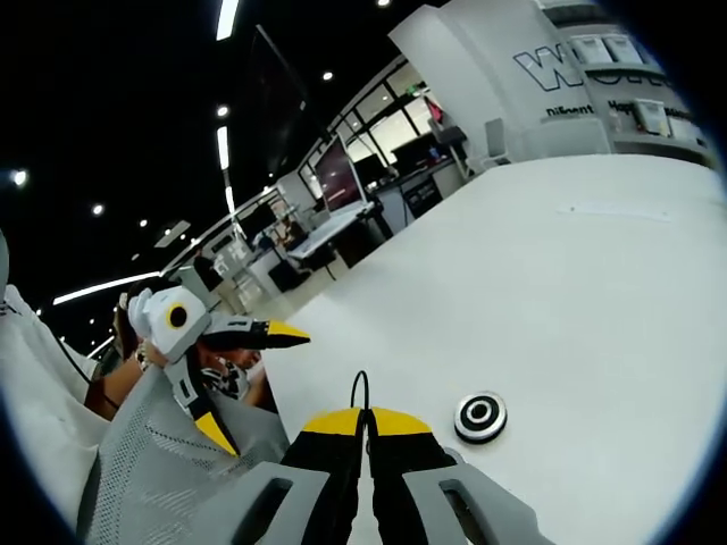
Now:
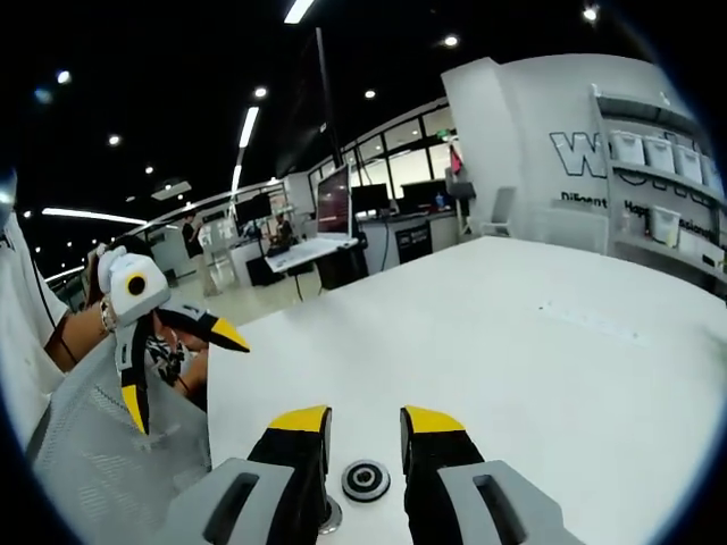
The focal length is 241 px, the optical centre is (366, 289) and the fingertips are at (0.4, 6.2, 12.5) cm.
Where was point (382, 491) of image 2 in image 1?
[499, 426]
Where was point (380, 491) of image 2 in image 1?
[497, 426]
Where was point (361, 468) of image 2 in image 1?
[475, 402]
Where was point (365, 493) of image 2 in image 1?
[482, 431]
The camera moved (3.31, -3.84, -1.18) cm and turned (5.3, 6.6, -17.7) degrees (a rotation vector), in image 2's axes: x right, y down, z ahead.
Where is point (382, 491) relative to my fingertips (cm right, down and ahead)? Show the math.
In image 1: (499, 426)
Lens distortion: too large to triangulate
Depth ~ 14.9 cm
Right of the camera ~ 1.3 cm
Down from the camera ~ 17.0 cm
Offset = (right, down, depth) - fingertips = (1.3, 17.0, 14.9) - (0.4, 6.2, 12.5) = (0.9, 10.8, 2.4) cm
Is that point where the fingertips would close? no
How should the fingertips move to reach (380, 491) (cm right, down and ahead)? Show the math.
In image 1: (497, 426)
Lens distortion: too large to triangulate
Depth ~ 14.9 cm
Right of the camera ~ 1.1 cm
Down from the camera ~ 16.9 cm
Offset = (right, down, depth) - fingertips = (1.1, 16.9, 14.9) - (0.4, 6.2, 12.5) = (0.7, 10.7, 2.4) cm
Is that point where the fingertips would close? no
